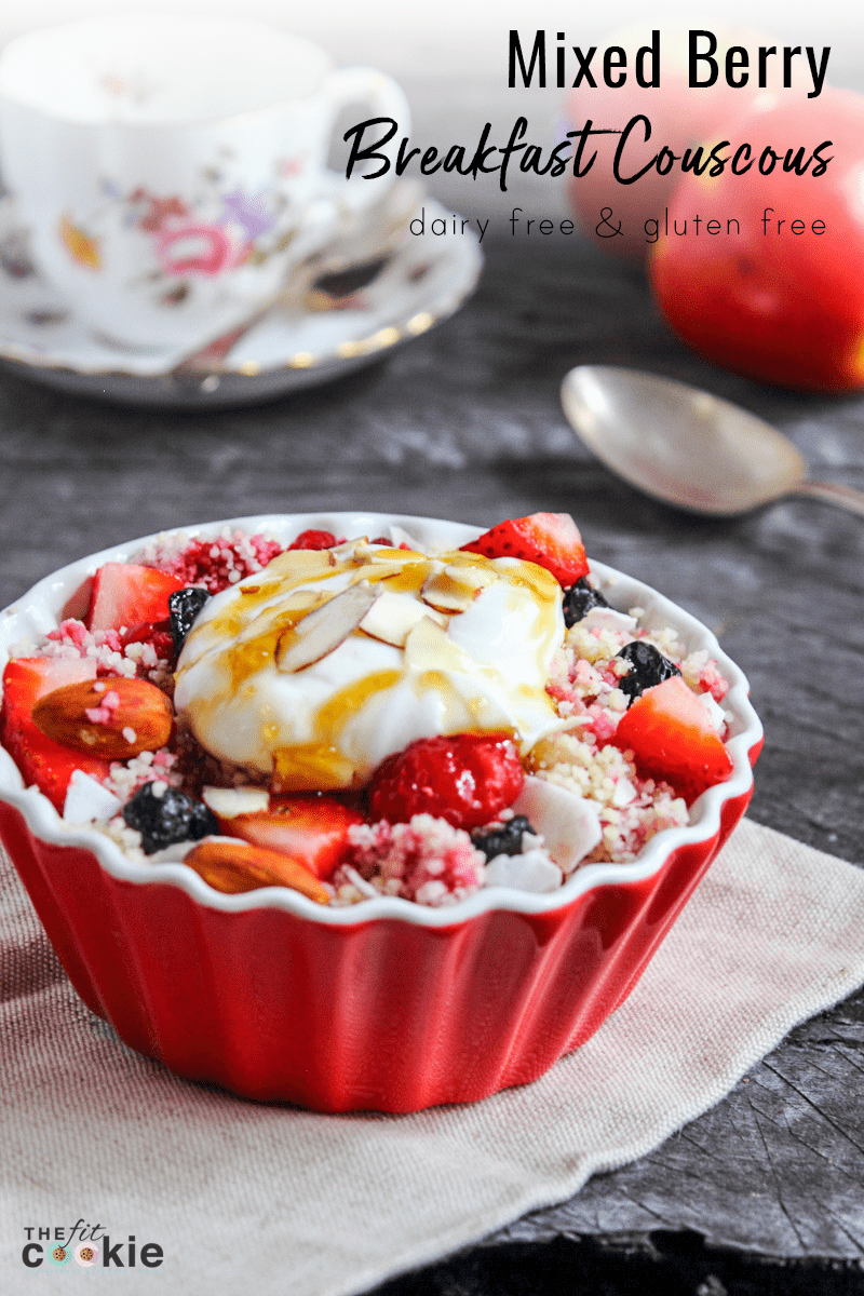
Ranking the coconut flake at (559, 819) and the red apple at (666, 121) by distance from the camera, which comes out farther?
The red apple

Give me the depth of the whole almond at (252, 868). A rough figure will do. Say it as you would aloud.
Twenty-nine centimetres

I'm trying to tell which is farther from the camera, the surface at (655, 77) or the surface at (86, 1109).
The surface at (655, 77)

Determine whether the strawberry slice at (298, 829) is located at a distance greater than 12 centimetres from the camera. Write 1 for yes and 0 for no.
1

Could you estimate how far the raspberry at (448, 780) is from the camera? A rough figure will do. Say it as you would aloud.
Thirty centimetres

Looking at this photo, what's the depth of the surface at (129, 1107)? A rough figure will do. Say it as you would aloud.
Thirty-two centimetres

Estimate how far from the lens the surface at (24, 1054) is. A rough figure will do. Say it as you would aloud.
Thirty-three centimetres

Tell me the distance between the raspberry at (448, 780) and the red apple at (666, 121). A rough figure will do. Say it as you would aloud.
Thirty-three centimetres

